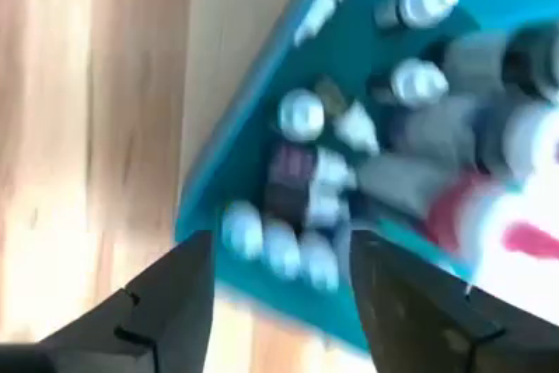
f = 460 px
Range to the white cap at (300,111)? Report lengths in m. about 0.179 m
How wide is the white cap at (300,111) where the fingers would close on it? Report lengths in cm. about 1.8 cm
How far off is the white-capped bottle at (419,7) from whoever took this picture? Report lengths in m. about 0.187 m
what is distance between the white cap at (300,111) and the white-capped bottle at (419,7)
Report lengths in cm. about 6.7 cm
